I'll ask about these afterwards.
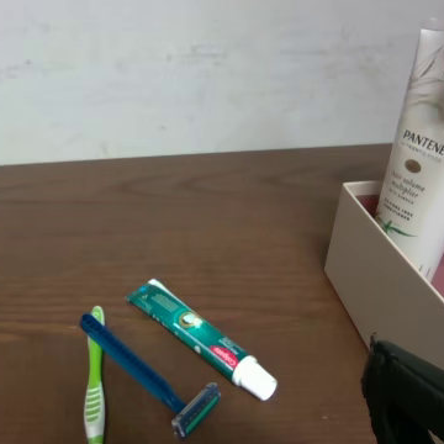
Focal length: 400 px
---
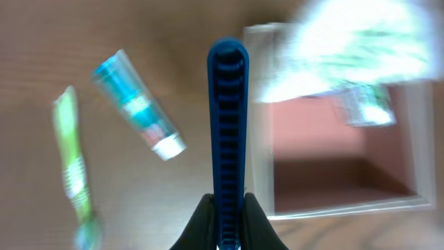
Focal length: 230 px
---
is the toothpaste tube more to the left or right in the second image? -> left
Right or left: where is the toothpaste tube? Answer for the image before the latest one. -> left
